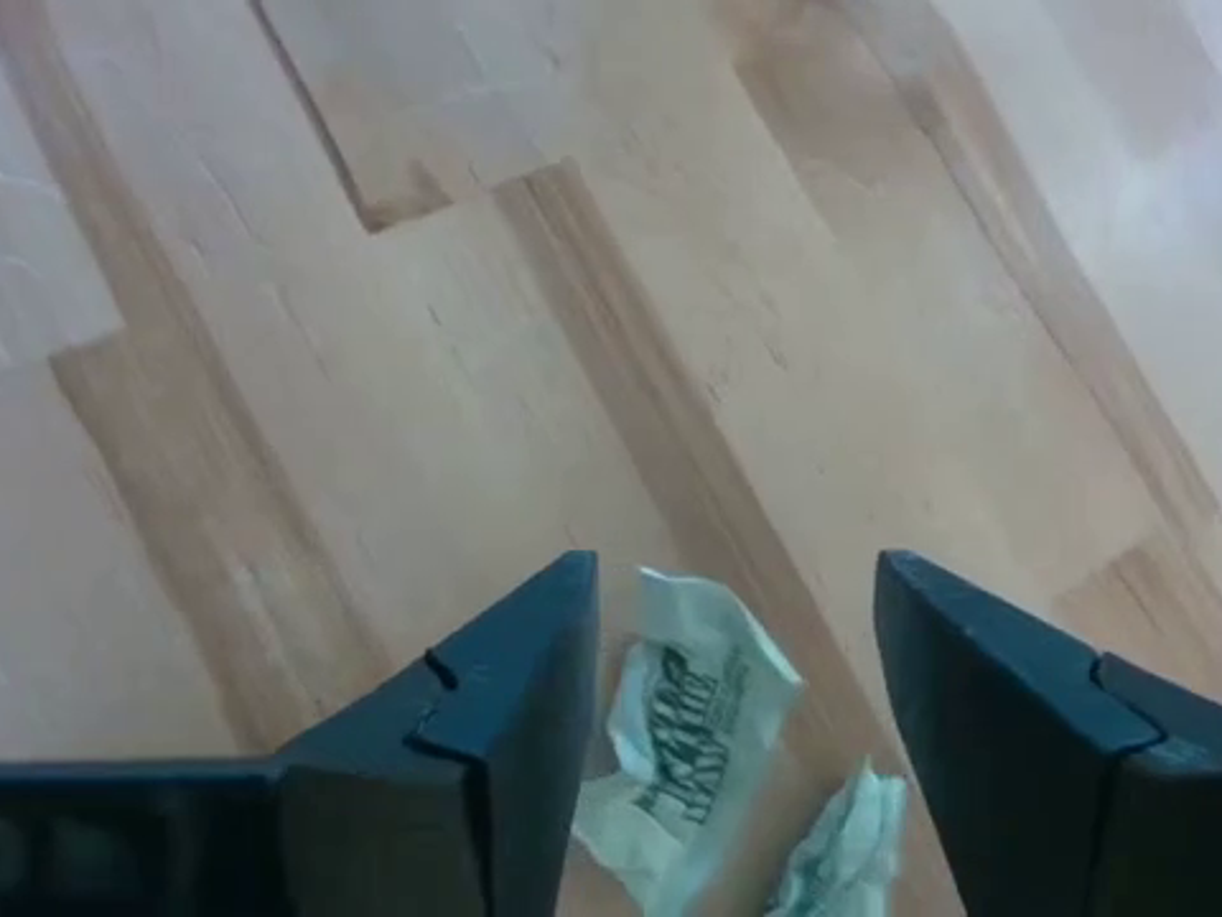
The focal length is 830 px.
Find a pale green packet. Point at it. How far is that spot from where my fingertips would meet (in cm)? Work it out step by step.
Where the fingertips would meet: at (756, 598), depth ~ 10.9 cm
Pale green packet: at (709, 691), depth ~ 14.8 cm
Ahead = object depth - fingertip depth = 14.8 - 10.9 = 3.9 cm
Right of the fingertips ~ -0.5 cm
Down from the fingertips ~ 2.3 cm
Distance = sqrt(ahead**2 + right**2 + down**2) = sqrt(3.9**2 + (-0.5)**2 + 2.3**2) = 4.6 cm
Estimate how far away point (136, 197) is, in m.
0.147
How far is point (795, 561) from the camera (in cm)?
16.2
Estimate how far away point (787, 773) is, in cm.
15.3
